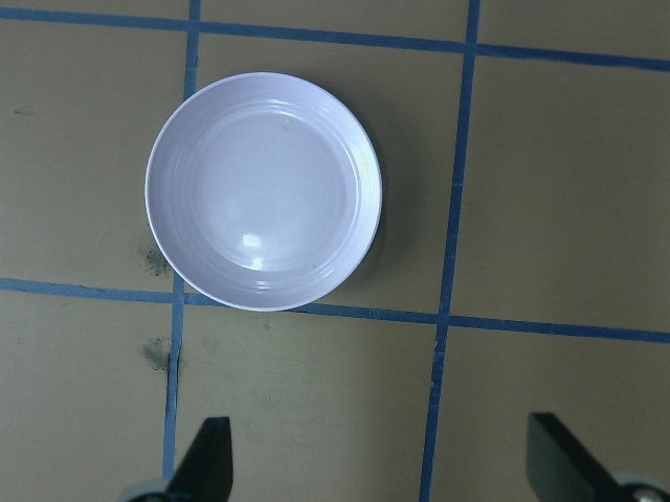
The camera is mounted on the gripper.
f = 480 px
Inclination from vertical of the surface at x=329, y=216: 87 deg
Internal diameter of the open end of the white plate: 0.189 m
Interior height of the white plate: 0.022 m
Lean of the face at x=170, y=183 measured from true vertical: 59 deg
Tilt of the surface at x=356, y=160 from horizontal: 37 deg
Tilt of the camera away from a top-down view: 4 deg
